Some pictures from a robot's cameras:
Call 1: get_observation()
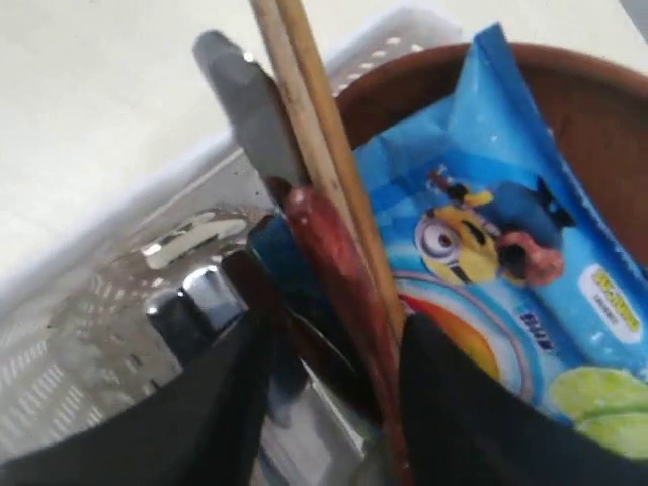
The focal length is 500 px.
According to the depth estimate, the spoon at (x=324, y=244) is 4 in from the camera.
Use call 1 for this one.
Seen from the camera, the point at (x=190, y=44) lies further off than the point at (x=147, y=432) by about 5 in.
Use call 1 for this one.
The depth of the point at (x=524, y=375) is 5 in.
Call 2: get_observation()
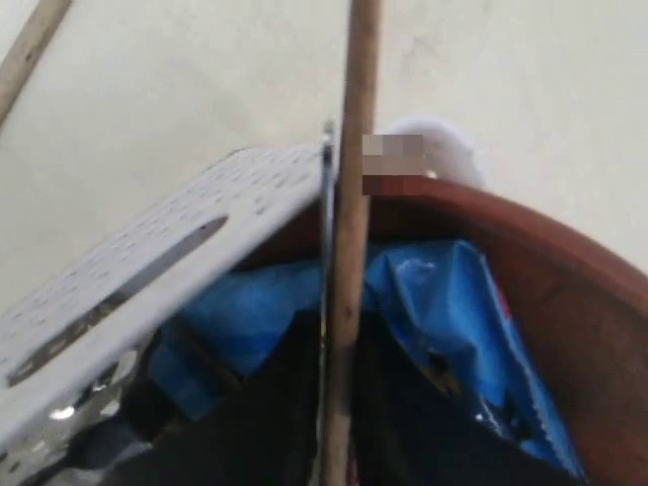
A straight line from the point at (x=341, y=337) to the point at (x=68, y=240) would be 4 in long.
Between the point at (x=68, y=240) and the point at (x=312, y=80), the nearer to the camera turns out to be the point at (x=68, y=240).
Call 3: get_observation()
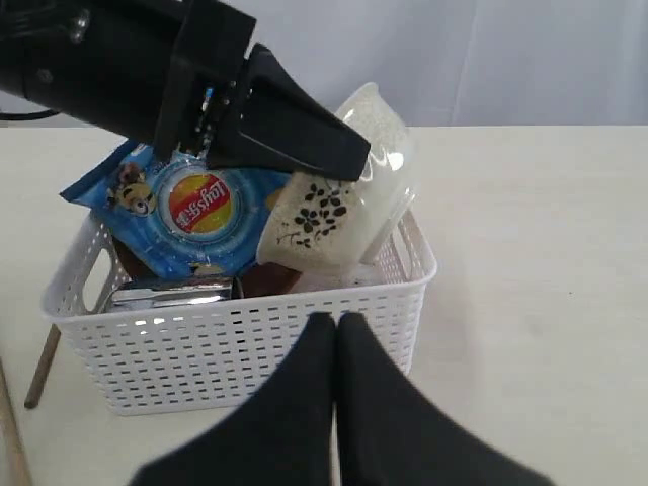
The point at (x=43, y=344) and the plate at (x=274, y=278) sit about 7 in from each other.
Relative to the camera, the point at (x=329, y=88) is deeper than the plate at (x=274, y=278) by 26 in.
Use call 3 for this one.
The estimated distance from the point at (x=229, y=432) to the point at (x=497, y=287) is 14 in.
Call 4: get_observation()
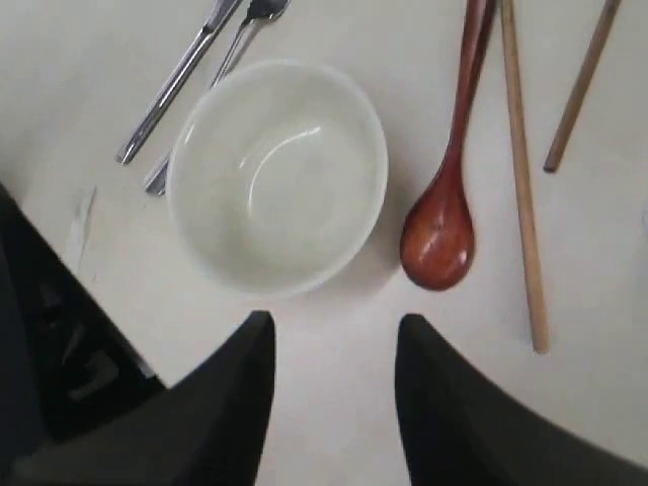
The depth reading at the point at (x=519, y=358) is 10 in.
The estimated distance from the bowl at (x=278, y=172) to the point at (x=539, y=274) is 6 in.
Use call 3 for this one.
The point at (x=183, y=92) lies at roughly 8 in from the camera.
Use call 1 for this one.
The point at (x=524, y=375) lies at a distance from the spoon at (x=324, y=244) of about 3 in.
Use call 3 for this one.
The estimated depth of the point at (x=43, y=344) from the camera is 15 in.
